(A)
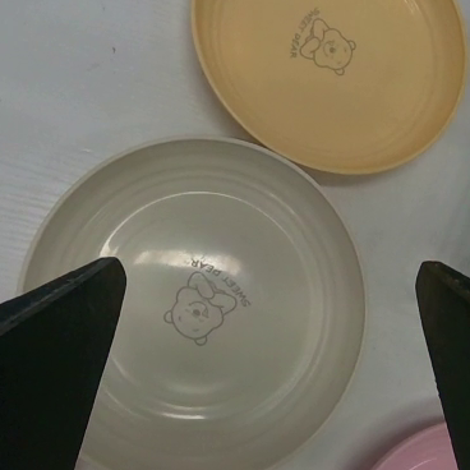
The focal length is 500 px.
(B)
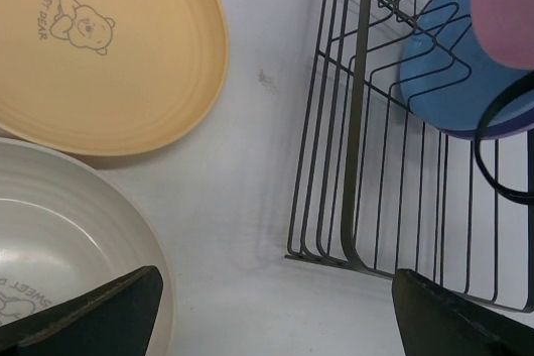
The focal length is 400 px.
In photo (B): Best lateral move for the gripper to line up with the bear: left.
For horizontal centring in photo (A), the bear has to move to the left.
